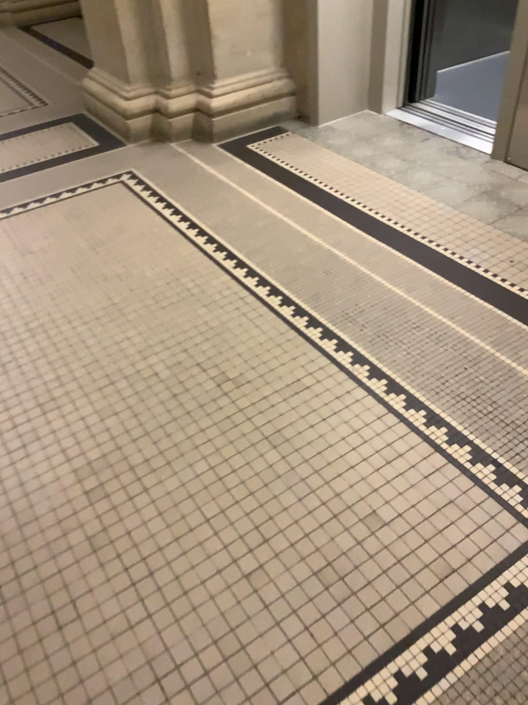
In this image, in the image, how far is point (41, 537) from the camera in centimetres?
145

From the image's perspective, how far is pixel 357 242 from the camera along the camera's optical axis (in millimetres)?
2420

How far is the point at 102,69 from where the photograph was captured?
11.4 feet

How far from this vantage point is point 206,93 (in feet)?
10.7

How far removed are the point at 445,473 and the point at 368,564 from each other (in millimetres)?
336

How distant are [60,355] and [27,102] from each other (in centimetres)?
286

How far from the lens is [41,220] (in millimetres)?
2766

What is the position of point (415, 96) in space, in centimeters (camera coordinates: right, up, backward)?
(101, 164, -390)

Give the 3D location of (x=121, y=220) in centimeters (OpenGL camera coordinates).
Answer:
(-65, 57, -270)

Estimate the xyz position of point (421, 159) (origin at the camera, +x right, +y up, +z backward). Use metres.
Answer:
(0.80, 0.94, -3.00)

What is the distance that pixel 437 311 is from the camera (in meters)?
2.05

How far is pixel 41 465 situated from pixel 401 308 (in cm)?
127

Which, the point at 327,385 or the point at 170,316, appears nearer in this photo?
the point at 327,385

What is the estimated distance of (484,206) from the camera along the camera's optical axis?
258cm

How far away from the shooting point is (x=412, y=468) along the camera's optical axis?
1.55m

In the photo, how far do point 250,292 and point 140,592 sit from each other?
1.17 m

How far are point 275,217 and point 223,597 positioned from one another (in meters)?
1.74

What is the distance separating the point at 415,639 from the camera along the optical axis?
3.99 feet

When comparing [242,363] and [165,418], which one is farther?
[242,363]

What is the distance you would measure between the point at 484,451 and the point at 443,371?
0.32 meters

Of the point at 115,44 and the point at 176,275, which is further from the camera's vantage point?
the point at 115,44

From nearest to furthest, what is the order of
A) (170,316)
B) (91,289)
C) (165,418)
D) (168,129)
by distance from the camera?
(165,418), (170,316), (91,289), (168,129)

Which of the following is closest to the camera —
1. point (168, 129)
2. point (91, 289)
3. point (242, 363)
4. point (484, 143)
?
point (242, 363)
